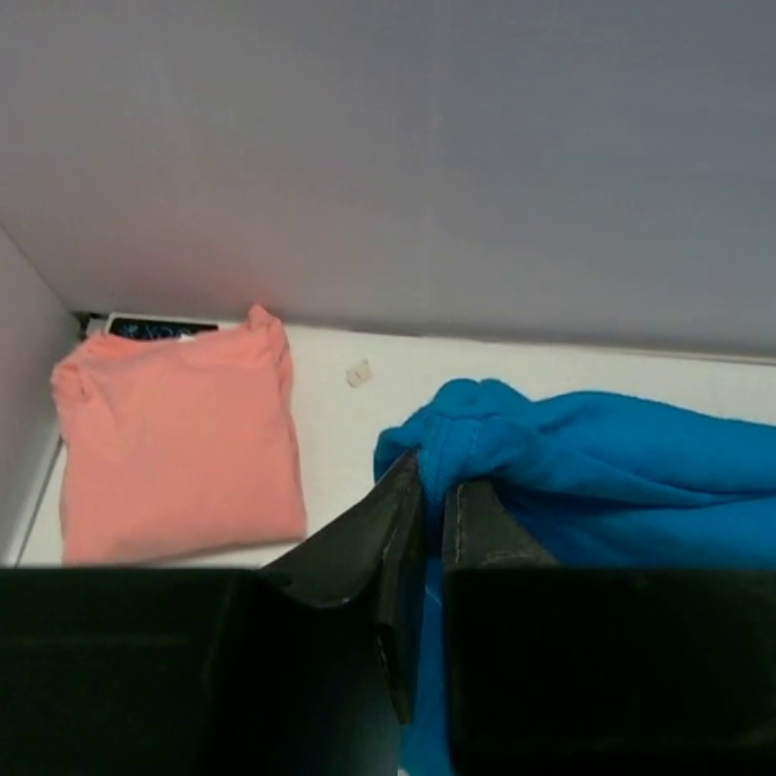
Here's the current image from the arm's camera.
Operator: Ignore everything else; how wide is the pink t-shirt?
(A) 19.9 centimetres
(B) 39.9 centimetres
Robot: A
